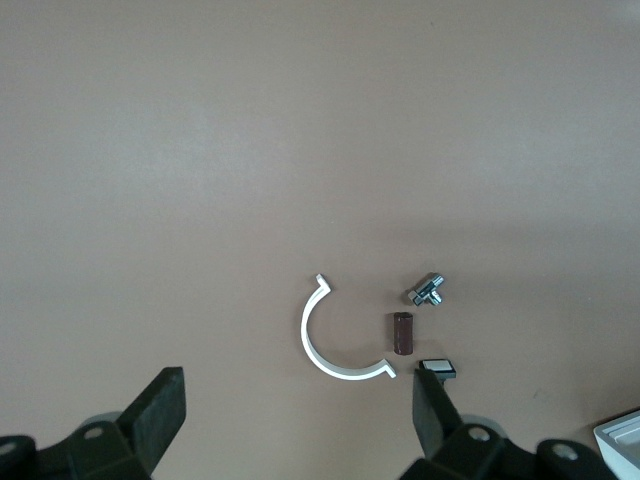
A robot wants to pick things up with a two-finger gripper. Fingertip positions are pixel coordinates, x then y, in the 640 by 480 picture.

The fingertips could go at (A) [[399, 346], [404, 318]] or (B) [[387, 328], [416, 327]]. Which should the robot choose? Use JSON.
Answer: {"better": "B", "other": "too_narrow"}

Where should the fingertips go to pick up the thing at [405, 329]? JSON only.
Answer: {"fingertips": [[387, 332], [416, 332]]}

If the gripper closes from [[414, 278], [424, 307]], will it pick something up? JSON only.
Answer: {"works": true}

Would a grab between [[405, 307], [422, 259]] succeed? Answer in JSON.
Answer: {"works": false, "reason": "slips"}

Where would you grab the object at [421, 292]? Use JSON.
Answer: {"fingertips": [[418, 277], [439, 306]]}

